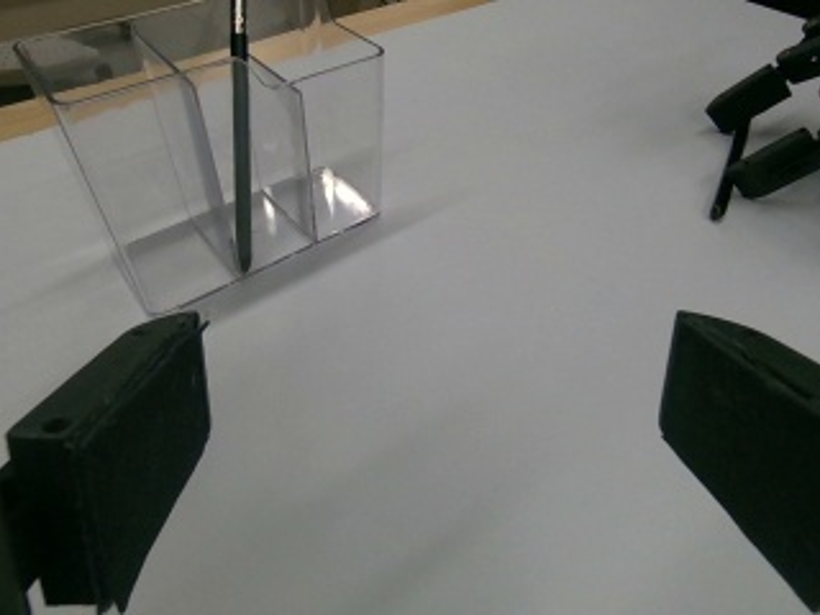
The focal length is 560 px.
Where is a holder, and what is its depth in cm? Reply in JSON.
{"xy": [139, 101], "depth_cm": 18.1}
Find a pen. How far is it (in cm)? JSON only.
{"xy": [239, 29], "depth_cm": 22.9}
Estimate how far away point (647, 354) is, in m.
0.229
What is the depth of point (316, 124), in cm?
22.9
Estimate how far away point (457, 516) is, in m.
0.183
